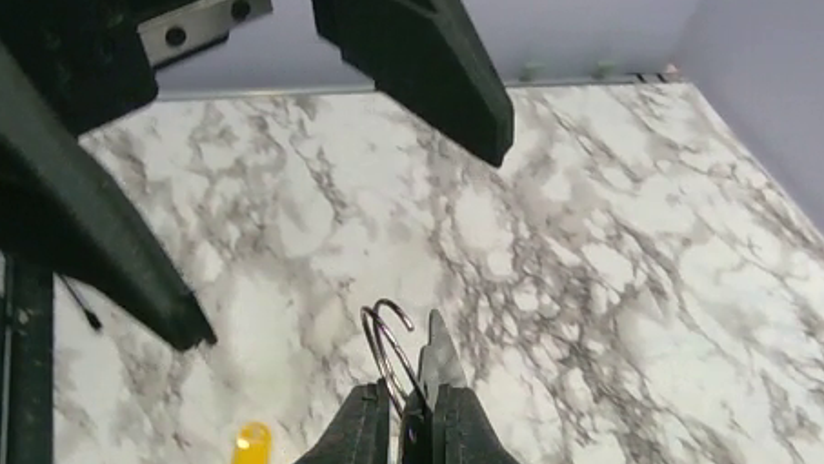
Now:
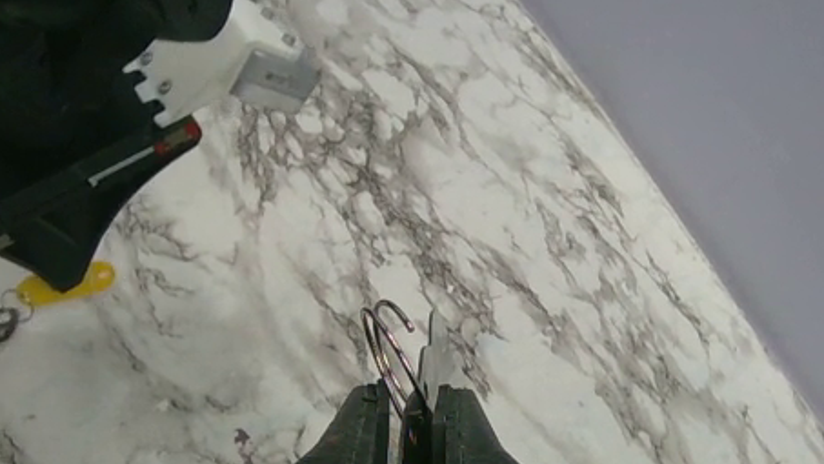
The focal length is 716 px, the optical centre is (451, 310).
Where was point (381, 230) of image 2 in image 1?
[588, 407]
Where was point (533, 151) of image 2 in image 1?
[761, 318]
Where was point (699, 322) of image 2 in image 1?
out of view
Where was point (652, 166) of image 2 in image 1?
out of view
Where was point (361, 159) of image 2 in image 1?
[573, 334]
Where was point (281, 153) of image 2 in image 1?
[497, 332]
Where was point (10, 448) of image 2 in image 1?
out of view
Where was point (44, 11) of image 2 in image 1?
moved
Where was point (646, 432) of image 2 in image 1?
out of view
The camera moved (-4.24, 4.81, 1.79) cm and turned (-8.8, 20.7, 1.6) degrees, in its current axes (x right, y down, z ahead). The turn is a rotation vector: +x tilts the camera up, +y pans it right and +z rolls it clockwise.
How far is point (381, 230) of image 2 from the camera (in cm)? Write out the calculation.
In image 1: (588, 407)
Lens distortion: small
Without the rotation = (588, 407) rotated by (8.8, -20.7, -1.6) degrees = (327, 295)
Shift in y = 295 - 230 = 65 px
Pixels from centre = 295 - 310 = -15 px
Depth = (focal length · move down - pixels from centre · move ahead) / shift = (716 · 4.81 - (-15) · 1.79) / 65 = (3443.96 - (-26.85)) / 65 = 3470.81 / 65 = 53.4 cm
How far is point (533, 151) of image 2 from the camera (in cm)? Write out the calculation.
In image 1: (761, 318)
Lens distortion: small
Without the rotation = (761, 318) rotated by (8.8, -20.7, -1.6) degrees = (485, 205)
Shift in y = 205 - 151 = 54 px
Pixels from centre = 205 - 310 = -105 px
Depth = (focal length · move down - pixels from centre · move ahead) / shift = (716 · 4.81 - (-105) · 1.79) / 54 = (3443.96 - (-187.95)) / 54 = 3631.91 / 54 = 67.3 cm
